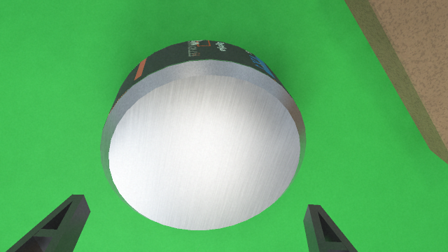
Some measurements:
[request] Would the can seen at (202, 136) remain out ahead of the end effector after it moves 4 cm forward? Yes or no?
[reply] No.
